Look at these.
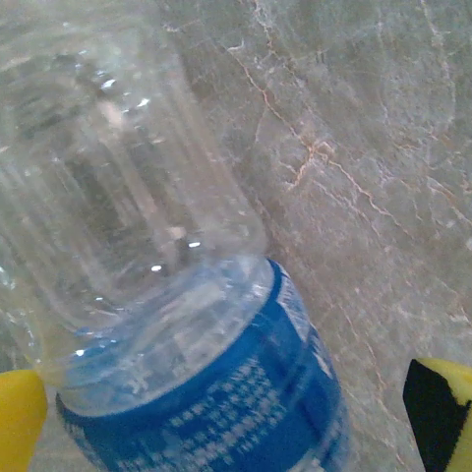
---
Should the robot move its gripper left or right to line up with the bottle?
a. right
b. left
b. left
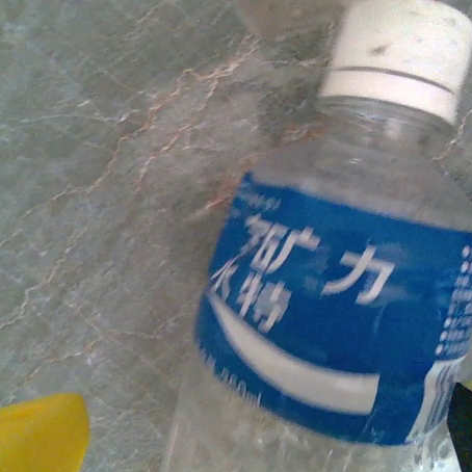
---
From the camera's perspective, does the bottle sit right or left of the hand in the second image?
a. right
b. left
a. right
